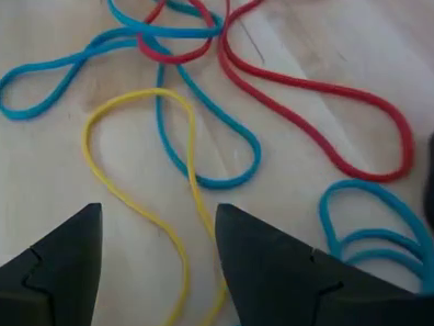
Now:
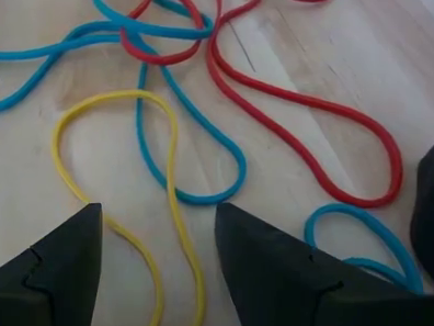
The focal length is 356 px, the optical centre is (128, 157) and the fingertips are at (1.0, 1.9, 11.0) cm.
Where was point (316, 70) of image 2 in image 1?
[325, 57]
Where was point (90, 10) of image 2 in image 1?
[108, 19]
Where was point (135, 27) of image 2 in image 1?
[149, 31]
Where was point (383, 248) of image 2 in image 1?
[397, 219]
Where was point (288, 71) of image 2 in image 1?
[298, 60]
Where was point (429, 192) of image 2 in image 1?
out of view
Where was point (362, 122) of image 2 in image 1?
[371, 102]
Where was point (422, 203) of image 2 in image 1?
out of view
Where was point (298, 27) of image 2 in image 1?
[305, 18]
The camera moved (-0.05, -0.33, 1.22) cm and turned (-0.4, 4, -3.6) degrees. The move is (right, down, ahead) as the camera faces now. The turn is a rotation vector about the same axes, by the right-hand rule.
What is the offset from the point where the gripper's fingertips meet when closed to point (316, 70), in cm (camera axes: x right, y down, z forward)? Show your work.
In image 1: (325, 57)
Lens distortion: small
Without the rotation = (325, 57) rotated by (0.4, -4, 3.6) degrees = (300, 69)
Disparity in x = 300 - 316 = -16 px
Pixels from centre = 300 - 128 = 172 px
Depth = (focal length * move right - pixels from centre * move ahead) / disparity = (356 * (-0.05) - 172 * 1.22) / (-16) = (-17.8 - 209.84) / (-16) = -227.64 / (-16) = 14.2 cm
Right of the camera = (x - centre x) * depth / focal length = (316 - 128) * 14.2 / 356 = 7.5 cm
Down from the camera = (y - centre y) * depth / focal length = (70 - 157) * 14.2 / 356 = -3.5 cm
From the fingertips = (right, down, depth) - fingertips = (7.5, -3.5, 14.2) - (1.0, 1.9, 11.0) = (6.5, -5.4, 3.2) cm
Between the fingers? no
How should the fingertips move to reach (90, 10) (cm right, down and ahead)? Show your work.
In image 1: (108, 19)
Lens distortion: small
Without the rotation = (108, 19) rotated by (0.4, -4, 3.6) degrees = (92, 14)
Disparity in y = 14 - 10 = 4 px, too small to triangulate
Depth by eye ~ 15.4 cm
Right of the camera = (x - centre x) * depth / focal length = (90 - 128) * 15.4 / 356 = -1.6 cm
Down from the camera = (y - centre y) * depth / focal length = (10 - 157) * 15.4 / 356 = -6.4 cm
From the fingertips = (right, down, depth) - fingertips = (-1.6, -6.4, 15.4) - (1.0, 1.9, 11.0) = (-2.6, -8.3, 4.4) cm
Between the fingers? no
